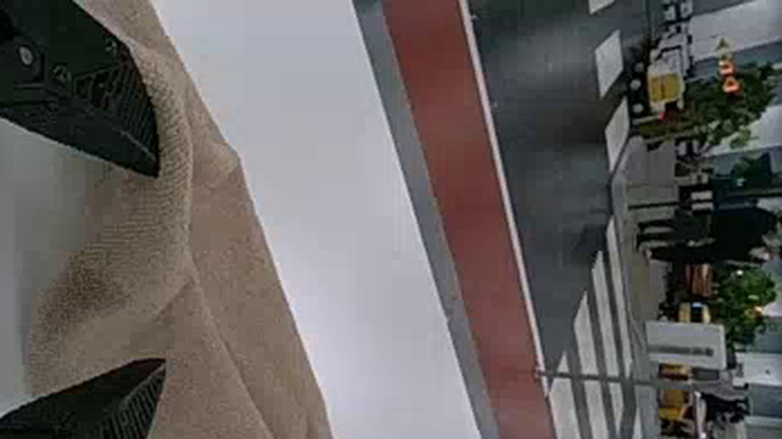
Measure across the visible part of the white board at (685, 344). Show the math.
True span ≈ 57.2 cm
Edge pixels: (685, 365), (687, 322)
Span in pixels = √((687 − 685)² + (365 − 322)²) = 43 px
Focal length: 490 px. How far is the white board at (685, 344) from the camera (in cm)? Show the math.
Depth = focal length × true span ÷ span in pixels = 490 × 57.2 ÷ 43 = 651.8 cm
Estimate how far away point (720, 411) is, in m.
8.239
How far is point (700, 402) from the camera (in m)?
7.261
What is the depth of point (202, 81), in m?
0.334
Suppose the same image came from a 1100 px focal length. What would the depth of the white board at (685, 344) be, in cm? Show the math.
Depth = focal length × true span ÷ span in pixels = 1100 × 57.2 ÷ 43 = 1463.3 cm
